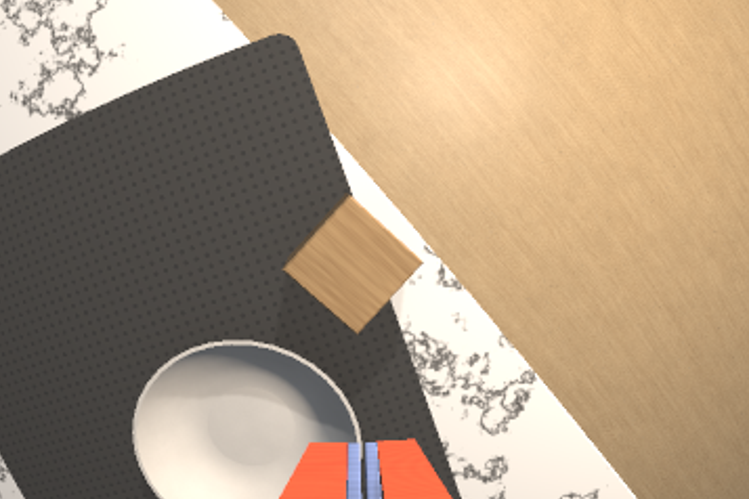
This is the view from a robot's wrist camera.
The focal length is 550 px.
The spot at pixel (219, 120) - up or down from the tool axis in the wrist image? Up
how far from the block are the gripper tips right now 0.249 m
Give me the range from the camera to the bowl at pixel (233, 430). 0.412 m
Should the end effector go left or right so it's aligned with the spot at pixel (217, 344)? Left
What's the spacing between the jaw tips and the spot at pixel (43, 361)? 0.407 m
how far ahead along the gripper direction is the spot at pixel (217, 344) 0.263 m
